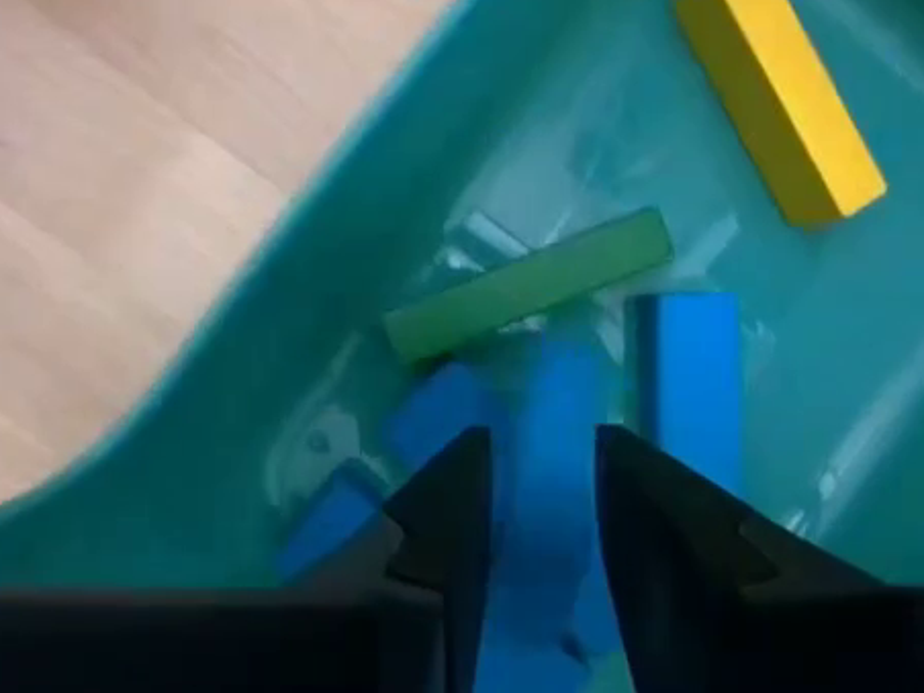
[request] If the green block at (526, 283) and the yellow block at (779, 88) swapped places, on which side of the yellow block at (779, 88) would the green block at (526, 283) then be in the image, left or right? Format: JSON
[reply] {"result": "right"}
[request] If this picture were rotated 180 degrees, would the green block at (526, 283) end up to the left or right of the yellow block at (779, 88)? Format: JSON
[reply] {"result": "right"}
